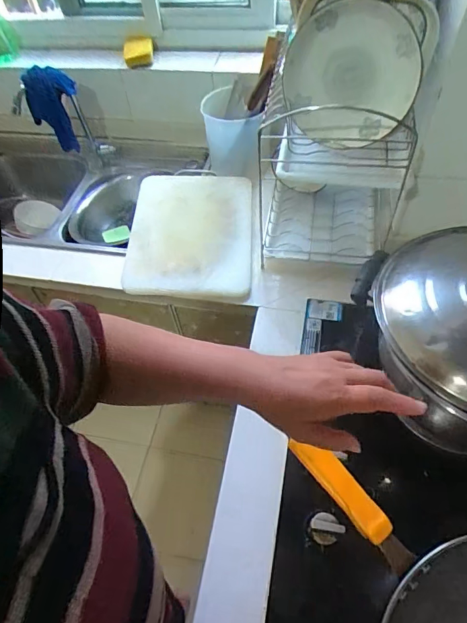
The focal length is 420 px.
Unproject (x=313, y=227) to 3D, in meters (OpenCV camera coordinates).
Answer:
(0.178, -0.189, 0.940)

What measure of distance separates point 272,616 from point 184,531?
814 millimetres

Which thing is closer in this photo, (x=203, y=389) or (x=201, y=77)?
(x=203, y=389)

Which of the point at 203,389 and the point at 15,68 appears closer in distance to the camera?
the point at 203,389

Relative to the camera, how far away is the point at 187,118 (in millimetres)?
1139

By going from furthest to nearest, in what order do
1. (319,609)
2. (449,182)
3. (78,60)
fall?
(78,60), (449,182), (319,609)

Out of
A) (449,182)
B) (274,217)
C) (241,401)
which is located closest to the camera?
(241,401)

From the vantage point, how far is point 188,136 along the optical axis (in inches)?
45.87

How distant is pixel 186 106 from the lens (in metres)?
1.116

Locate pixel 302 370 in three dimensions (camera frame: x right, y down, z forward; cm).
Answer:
(6.3, 5.4, 38.2)

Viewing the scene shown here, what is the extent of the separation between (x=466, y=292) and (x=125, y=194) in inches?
36.07

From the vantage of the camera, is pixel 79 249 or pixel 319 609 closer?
pixel 319 609

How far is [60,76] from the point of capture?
1.020 metres

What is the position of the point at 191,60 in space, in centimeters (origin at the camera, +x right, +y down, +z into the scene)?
(-10.2, -60.5, 101.5)

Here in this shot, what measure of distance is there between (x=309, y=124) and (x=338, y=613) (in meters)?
0.720

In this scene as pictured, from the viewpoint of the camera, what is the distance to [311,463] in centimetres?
45.8

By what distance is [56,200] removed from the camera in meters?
1.332

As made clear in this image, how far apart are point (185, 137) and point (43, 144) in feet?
1.322

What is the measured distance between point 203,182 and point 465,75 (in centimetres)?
58.4

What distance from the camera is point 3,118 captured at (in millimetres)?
1135

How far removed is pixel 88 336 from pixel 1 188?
113.4 centimetres

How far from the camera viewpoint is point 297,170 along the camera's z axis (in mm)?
715

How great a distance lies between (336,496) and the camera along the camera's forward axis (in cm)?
45.0
